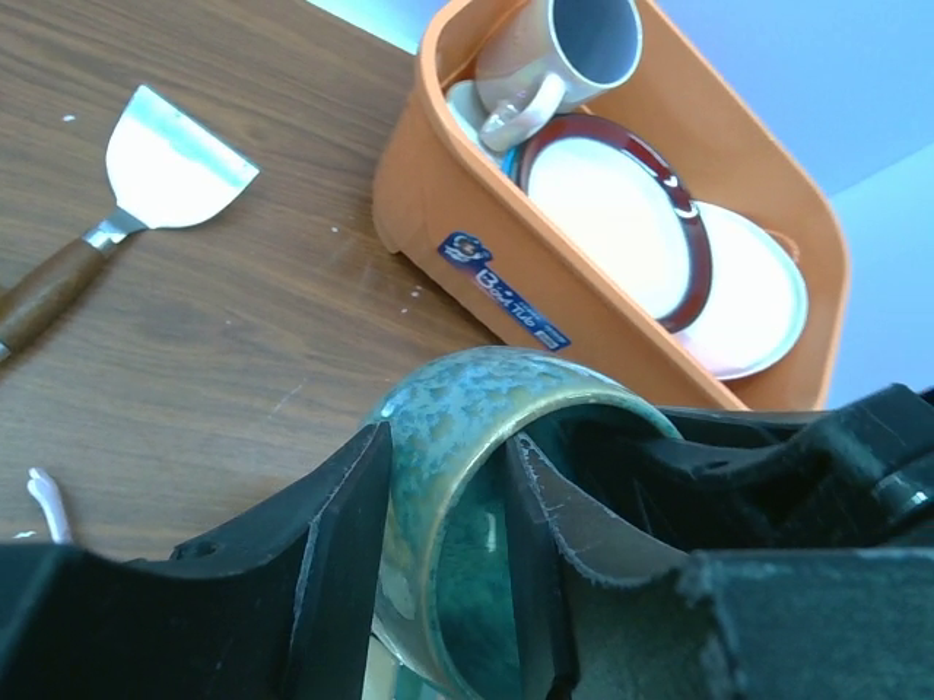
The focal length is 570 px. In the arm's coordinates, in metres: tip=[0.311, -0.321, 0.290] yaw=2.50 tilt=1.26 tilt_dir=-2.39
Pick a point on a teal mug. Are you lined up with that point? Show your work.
Teal mug: pixel (440, 423)
Going straight down, the gripper lands at: (444, 448)
Gap right in the picture ≈ -0.003 m
Gap up in the picture ≈ 0.005 m
Picture right, in the arm's axes = (cos(yaw), sin(yaw)) = (cos(2.50), sin(2.50)) = (-0.801, 0.598)
Picture up, in the arm's axes = (-sin(yaw), cos(yaw)) = (-0.598, -0.801)
Move = gap right × picture right + gap up × picture up = -0.003 × (-0.801, 0.598) + 0.005 × (-0.598, -0.801) = (-0.001, -0.006) m
Target = tip + move = (0.311, -0.321) + (-0.001, -0.006) = (0.310, -0.327) m
Length of the move = √((-0.001)² + (-0.006)²) = 0.006 m
Lined up (within 0.02 m)? 0.006 < 0.02, so yes
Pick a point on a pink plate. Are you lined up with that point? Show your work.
Pink plate: pixel (752, 299)
Going straight down, the gripper lands at: (444, 448)
Gap right in the picture ≈ 0.368 m
Gap up in the picture ≈ 0.195 m
Picture right, in the arm's axes = (cos(yaw), sin(yaw)) = (cos(2.50), sin(2.50)) = (-0.801, 0.598)
Picture up, in the arm's axes = (-sin(yaw), cos(yaw)) = (-0.598, -0.801)
Move = gap right × picture right + gap up × picture up = 0.368 × (-0.801, 0.598) + 0.195 × (-0.598, -0.801) = (-0.411, 0.064) m
Target = tip + move = (0.311, -0.321) + (-0.411, 0.064) = (-0.100, -0.257) m
Length of the move = √((-0.411)² + 0.064²) = 0.416 m
Lined up (within 0.02 m)? 0.416 ≥ 0.02, so no
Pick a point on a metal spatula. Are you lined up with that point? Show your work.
Metal spatula: pixel (162, 162)
Going straight down, the gripper lands at: (444, 448)
Gap right in the picture ≈ -0.102 m
Gap up in the picture ≈ 0.233 m
Picture right, in the arm's axes = (cos(yaw), sin(yaw)) = (cos(2.50), sin(2.50)) = (-0.801, 0.598)
Picture up, in the arm's axes = (-sin(yaw), cos(yaw)) = (-0.598, -0.801)
Move = gap right × picture right + gap up × picture up = -0.102 × (-0.801, 0.598) + 0.233 × (-0.598, -0.801) = (-0.058, -0.248) m
Target = tip + move = (0.311, -0.321) + (-0.058, -0.248) = (0.253, -0.569) m
Length of the move = √((-0.058)² + (-0.248)²) = 0.255 m
Lined up (within 0.02 m)? 0.255 ≥ 0.02, so no
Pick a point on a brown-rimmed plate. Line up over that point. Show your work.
Brown-rimmed plate: pixel (613, 219)
Going straight down, the gripper lands at: (444, 448)
Gap right in the picture ≈ 0.232 m
Gap up in the picture ≈ 0.247 m
Picture right, in the arm's axes = (cos(yaw), sin(yaw)) = (cos(2.50), sin(2.50)) = (-0.801, 0.598)
Picture up, in the arm's axes = (-sin(yaw), cos(yaw)) = (-0.598, -0.801)
Move = gap right × picture right + gap up × picture up = 0.232 × (-0.801, 0.598) + 0.247 × (-0.598, -0.801) = (-0.334, -0.059) m
Target = tip + move = (0.311, -0.321) + (-0.334, -0.059) = (-0.023, -0.380) m
Length of the move = √((-0.334)² + (-0.059)²) = 0.339 m
Already lined up (within 0.02 m)? 0.339 ≥ 0.02, so no
